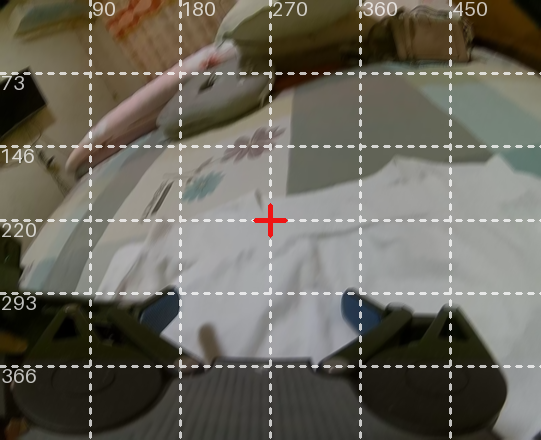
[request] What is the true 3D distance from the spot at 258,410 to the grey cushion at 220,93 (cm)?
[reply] 59.6 cm.
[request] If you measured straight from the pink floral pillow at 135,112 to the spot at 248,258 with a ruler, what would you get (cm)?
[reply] 92.4 cm.
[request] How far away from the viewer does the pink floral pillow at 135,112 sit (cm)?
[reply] 81.6 cm.
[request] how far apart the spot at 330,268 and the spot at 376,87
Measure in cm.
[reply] 41.1 cm.
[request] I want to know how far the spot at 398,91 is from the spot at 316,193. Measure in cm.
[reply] 30.5 cm.
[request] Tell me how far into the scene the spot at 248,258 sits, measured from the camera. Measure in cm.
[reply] 19.4 cm.
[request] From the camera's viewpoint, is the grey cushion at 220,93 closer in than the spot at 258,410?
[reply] No.
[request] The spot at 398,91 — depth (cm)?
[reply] 34.5 cm.
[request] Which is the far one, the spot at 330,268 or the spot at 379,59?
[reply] The spot at 379,59.
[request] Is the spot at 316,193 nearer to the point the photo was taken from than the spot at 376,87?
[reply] Yes.
